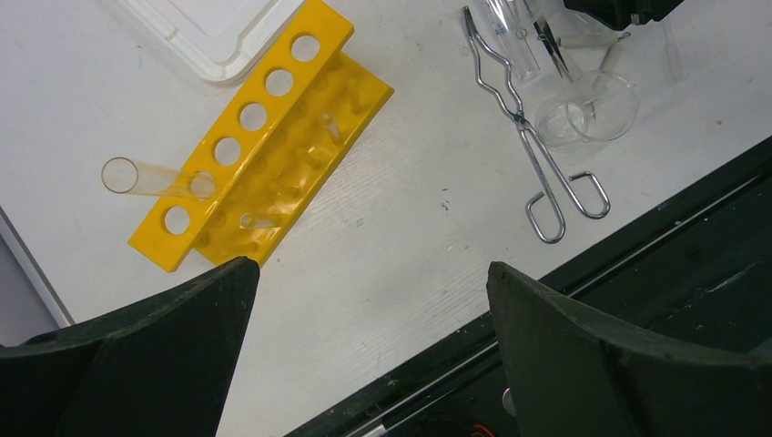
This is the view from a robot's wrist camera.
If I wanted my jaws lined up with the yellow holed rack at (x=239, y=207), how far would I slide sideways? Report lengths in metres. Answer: left 0.129 m
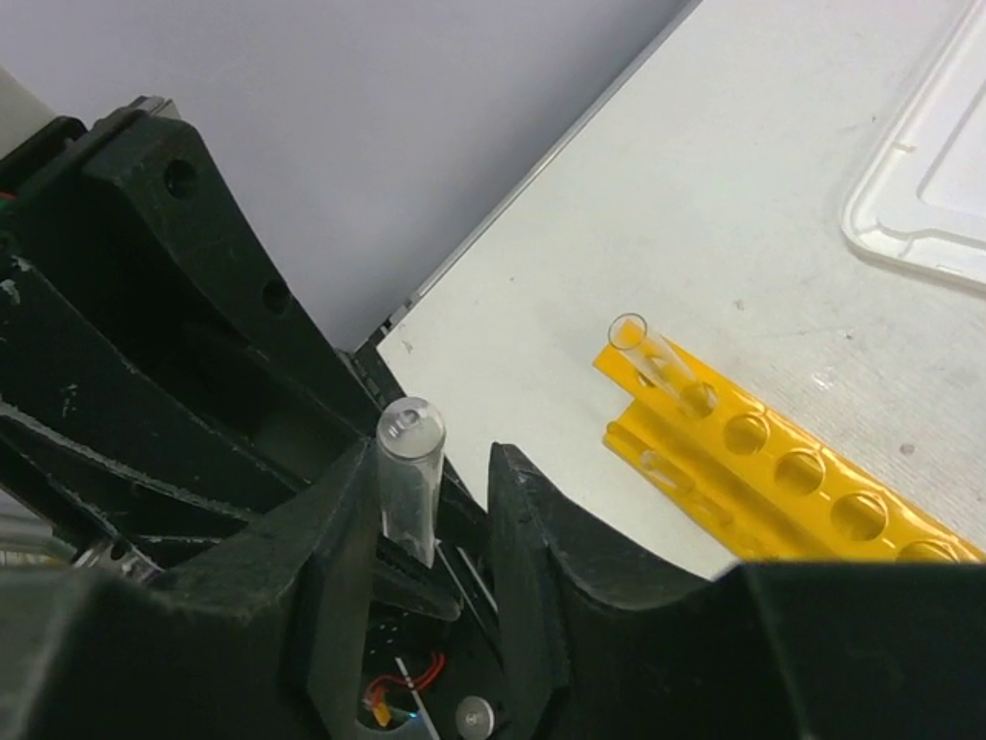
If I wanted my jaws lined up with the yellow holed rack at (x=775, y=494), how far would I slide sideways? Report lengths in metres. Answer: right 0.166 m
